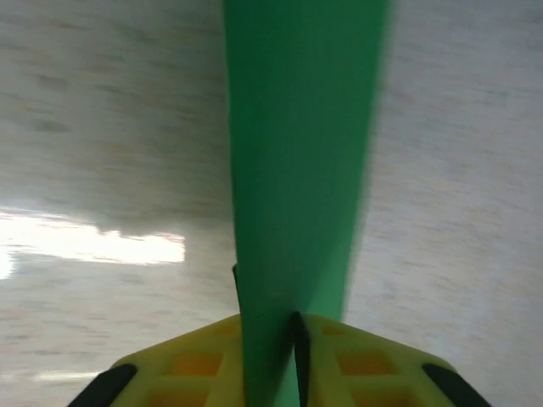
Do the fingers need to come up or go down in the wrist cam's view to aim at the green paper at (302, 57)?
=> up
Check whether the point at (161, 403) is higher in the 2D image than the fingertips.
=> No.
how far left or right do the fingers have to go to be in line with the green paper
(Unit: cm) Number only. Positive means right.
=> 0.8
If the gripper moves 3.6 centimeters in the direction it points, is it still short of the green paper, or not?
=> Yes.
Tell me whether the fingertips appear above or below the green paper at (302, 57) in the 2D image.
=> Below.
